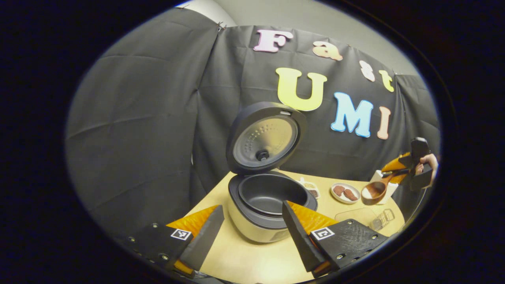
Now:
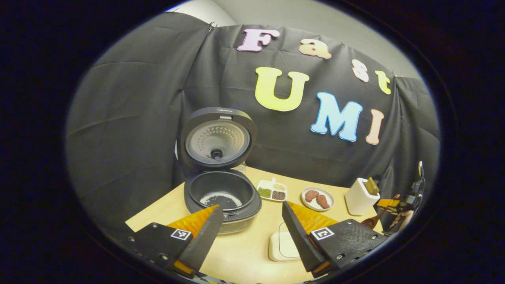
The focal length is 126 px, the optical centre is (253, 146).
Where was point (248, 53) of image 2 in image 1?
[265, 53]
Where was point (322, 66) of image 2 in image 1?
[335, 67]
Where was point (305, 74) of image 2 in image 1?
[322, 75]
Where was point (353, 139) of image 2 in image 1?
[367, 134]
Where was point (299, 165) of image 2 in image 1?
[322, 164]
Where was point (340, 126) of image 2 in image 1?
[356, 124]
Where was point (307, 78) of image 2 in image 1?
[325, 79]
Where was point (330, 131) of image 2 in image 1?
[348, 128]
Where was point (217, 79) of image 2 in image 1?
[235, 79]
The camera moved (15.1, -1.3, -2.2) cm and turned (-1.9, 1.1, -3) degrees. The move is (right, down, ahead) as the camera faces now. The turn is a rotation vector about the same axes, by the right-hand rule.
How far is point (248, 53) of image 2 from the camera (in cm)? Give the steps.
Match in image 1: (265, 53)
Lens distortion: too large to triangulate
Depth by eye ≈ 70.4 cm
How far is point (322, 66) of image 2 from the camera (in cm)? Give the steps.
Match in image 1: (335, 67)
Lens distortion: too large to triangulate
Depth by eye ≈ 61.7 cm
